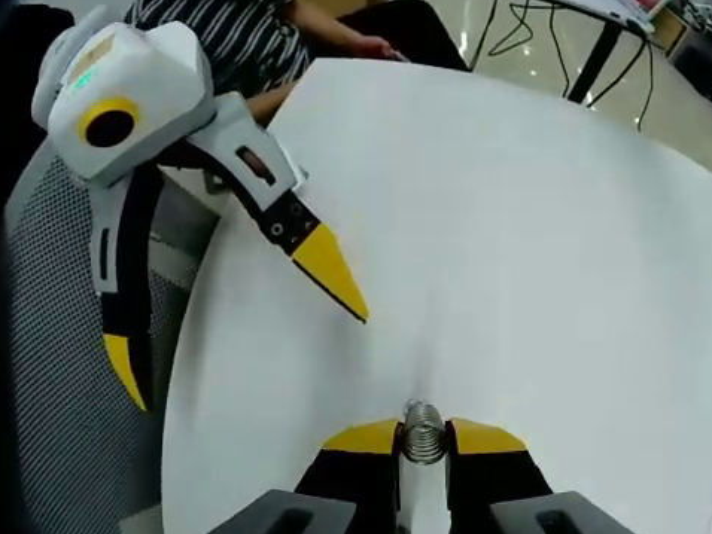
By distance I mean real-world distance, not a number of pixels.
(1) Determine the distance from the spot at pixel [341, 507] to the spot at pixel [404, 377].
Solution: approximately 14.9cm
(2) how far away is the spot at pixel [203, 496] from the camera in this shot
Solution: approximately 17.1cm
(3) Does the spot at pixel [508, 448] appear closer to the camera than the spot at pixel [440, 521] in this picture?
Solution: yes
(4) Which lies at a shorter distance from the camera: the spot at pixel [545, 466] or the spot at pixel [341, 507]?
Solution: the spot at pixel [341, 507]
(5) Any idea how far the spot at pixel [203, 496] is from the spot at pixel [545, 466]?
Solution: approximately 25.4cm
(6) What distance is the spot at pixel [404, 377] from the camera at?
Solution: approximately 19.7cm
